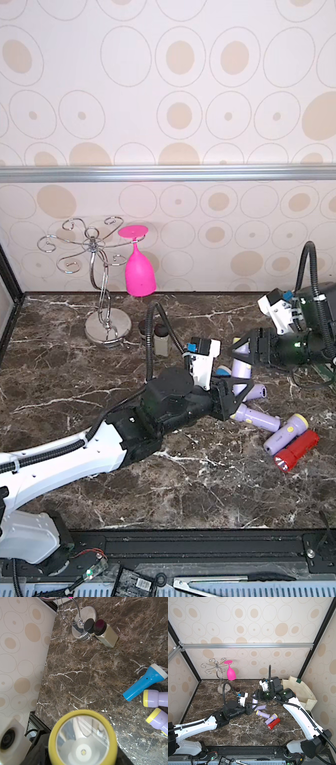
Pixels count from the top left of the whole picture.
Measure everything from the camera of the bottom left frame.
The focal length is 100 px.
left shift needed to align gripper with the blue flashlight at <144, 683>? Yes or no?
No.

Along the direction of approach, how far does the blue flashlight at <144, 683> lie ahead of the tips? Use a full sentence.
Looking down the gripper's axis, the fingertips are behind the blue flashlight at <144, 683> by 19.9 centimetres.

